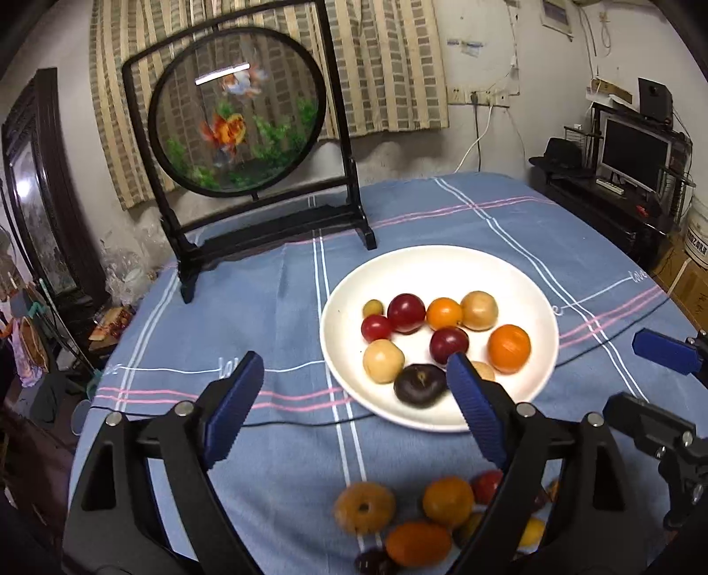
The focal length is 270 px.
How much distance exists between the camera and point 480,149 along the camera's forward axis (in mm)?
1040

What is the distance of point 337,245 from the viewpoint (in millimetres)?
476

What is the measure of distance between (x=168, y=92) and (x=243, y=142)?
0.170 meters

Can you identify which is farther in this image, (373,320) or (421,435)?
(373,320)

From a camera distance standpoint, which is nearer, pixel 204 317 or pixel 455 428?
pixel 455 428

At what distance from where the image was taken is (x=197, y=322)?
358 mm

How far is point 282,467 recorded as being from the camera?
0.190 metres

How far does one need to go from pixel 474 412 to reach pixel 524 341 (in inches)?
6.68

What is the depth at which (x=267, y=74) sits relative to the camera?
0.316 m

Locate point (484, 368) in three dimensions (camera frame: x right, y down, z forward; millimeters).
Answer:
(111, 75, 205)

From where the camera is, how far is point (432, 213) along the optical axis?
0.489 metres

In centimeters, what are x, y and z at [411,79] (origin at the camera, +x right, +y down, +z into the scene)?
(20.9, -73.3, 78.0)

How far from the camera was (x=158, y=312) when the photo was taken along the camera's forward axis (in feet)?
1.253

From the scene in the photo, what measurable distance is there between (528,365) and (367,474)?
0.594 feet

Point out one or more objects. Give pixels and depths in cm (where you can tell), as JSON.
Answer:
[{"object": "dark cabinet", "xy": [40, 186]}, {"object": "monitor", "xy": [635, 151]}, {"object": "white plate", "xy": [443, 270], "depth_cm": 34.8}, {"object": "thin black cable", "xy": [275, 423]}, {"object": "black-framed round goldfish screen", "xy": [239, 115], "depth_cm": 34.4}]

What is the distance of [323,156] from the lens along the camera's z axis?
3.298ft

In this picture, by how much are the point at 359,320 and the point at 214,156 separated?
0.346 m

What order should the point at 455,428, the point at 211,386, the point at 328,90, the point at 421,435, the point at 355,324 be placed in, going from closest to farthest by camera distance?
the point at 211,386, the point at 455,428, the point at 421,435, the point at 355,324, the point at 328,90
